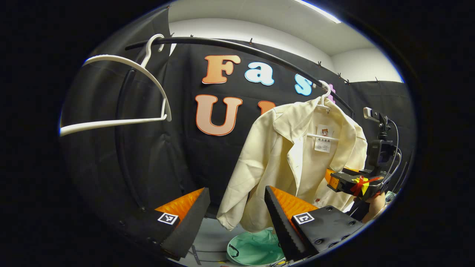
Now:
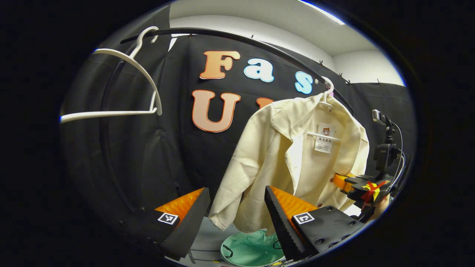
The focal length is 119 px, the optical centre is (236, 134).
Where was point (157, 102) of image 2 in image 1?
[167, 109]
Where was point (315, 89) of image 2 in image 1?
[313, 91]
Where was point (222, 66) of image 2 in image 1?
[223, 71]
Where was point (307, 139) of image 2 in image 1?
[307, 140]
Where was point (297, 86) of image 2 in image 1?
[297, 88]
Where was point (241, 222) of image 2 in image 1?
[247, 221]
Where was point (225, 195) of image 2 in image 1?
[232, 195]
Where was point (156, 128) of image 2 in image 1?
[160, 133]
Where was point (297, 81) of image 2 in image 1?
[296, 83]
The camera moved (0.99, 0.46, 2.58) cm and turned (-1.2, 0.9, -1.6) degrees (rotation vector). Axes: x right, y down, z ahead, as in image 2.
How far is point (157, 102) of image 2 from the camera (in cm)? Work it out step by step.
Same point in image 1: (167, 109)
Lens distortion: too large to triangulate
Estimated depth ≈ 25.9 cm
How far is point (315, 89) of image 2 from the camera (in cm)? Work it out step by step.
Same point in image 1: (313, 91)
Lens distortion: too large to triangulate
Estimated depth ≈ 81.5 cm
